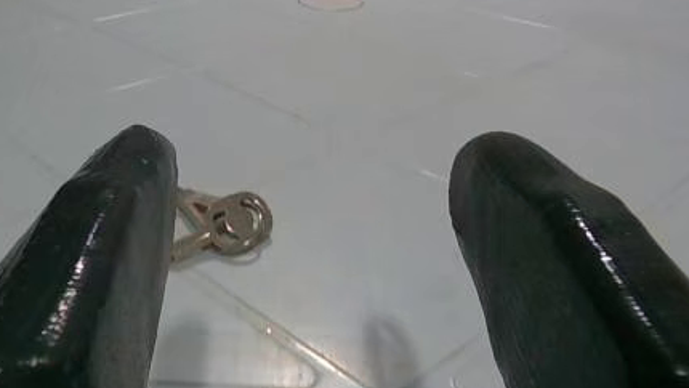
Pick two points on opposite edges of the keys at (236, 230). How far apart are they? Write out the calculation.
True span ~ 3.2 cm
Edges: (187, 228), (269, 232)
Span in the image = sqrt((269 - 187)**2 + (232 - 228)**2) = 82 px
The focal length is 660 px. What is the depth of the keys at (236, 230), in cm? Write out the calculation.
Depth = focal length * true span / span in the image = 660 * 3.2 / 82 = 25.8 cm
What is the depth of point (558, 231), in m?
0.072
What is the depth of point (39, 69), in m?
0.383
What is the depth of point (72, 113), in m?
0.335
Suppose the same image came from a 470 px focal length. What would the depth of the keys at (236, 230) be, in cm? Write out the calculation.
Depth = focal length * true span / span in the image = 470 * 3.2 / 82 = 18.3 cm
